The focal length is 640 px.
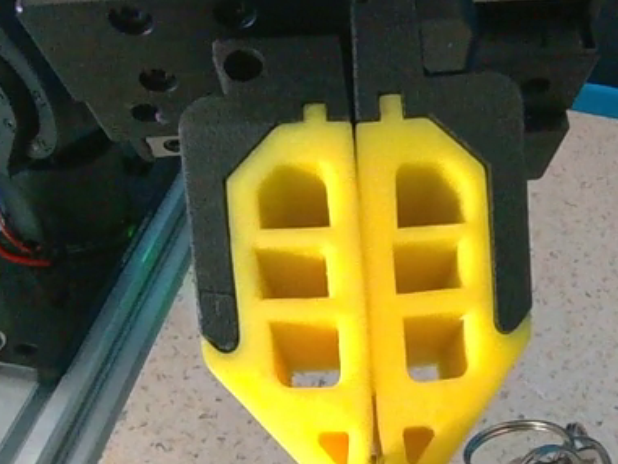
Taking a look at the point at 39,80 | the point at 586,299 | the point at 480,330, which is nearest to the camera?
the point at 480,330

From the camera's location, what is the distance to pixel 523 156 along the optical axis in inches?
3.75

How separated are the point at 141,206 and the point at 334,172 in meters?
0.30

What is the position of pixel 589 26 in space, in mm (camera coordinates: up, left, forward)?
(40, -54, 120)

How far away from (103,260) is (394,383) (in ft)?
0.94

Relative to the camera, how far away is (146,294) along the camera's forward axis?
1.160 feet

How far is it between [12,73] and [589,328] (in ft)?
1.03

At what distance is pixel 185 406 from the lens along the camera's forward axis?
30.0cm

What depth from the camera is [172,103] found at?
123 mm

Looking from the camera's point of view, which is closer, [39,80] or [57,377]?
[39,80]

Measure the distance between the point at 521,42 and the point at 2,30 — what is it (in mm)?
211

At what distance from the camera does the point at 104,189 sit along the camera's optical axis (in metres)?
0.33

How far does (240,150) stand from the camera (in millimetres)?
98

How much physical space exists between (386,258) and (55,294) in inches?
11.01

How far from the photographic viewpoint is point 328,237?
0.10 metres

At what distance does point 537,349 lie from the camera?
336mm

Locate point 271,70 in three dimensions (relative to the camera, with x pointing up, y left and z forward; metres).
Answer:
(0.025, 0.006, 0.102)

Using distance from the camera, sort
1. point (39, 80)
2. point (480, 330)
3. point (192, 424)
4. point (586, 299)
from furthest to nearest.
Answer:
point (586, 299) > point (192, 424) > point (39, 80) > point (480, 330)

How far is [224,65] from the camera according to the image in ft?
0.34

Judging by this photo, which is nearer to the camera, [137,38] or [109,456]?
[137,38]

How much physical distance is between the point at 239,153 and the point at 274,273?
0.75 inches

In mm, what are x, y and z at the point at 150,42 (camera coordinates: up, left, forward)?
(31, 26, 109)
